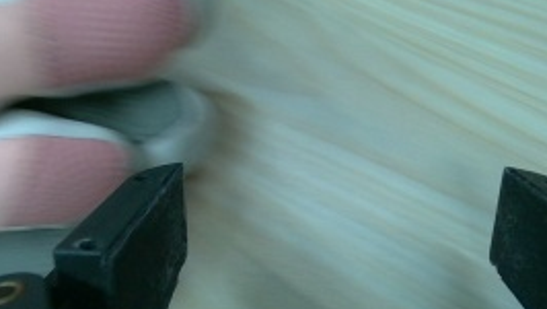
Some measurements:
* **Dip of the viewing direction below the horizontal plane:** 60 degrees
